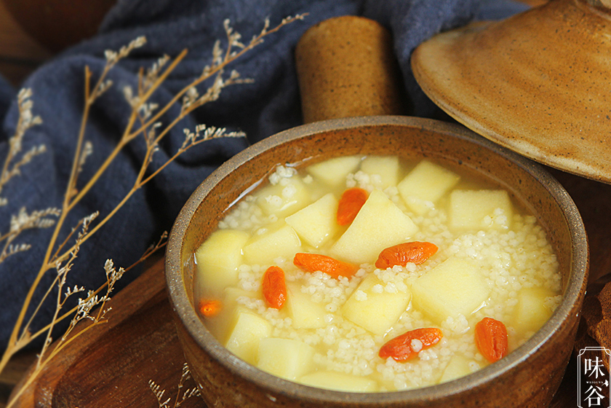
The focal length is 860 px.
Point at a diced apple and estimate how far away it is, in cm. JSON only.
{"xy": [374, 230], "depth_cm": 26.4}
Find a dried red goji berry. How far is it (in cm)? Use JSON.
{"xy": [324, 264], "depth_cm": 25.7}
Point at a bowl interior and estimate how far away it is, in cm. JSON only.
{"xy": [378, 143], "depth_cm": 29.2}
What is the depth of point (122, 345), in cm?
27.5
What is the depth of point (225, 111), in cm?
37.6
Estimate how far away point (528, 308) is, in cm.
24.2
